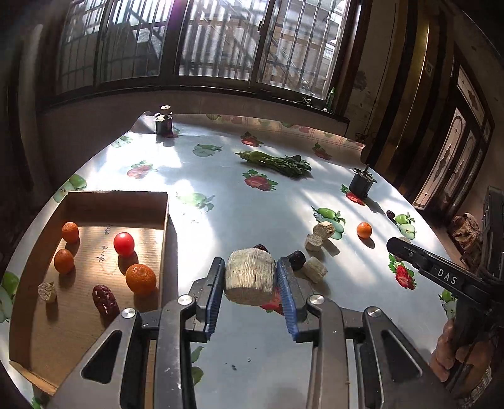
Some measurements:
Question: Suppose you trimmed away the right half of the picture. Would most of the red date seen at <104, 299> remain?
Answer: yes

Question: First claim: the red tomato seen at <123, 242> is not nearer the camera than the pale beige chunk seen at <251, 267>. Second claim: the pale beige chunk is not nearer the camera than the red tomato seen at <123, 242>. Which is accurate, the first claim or the second claim?
Answer: the first claim

Question: Which sideways nudge to the red date is the risky one with the pale beige chunk nearby, left or right from the camera's view?
Answer: right

Question: Suppose the frame were flipped horizontally; would the pale beige chunk then be rightward of the red tomato seen at <123, 242>?
Answer: no

Question: A gripper starting at the camera moves straight at a fixed speed. Which of the pale beige chunk or the red tomato seen at <123, 242> takes more time to reach?
Answer: the red tomato

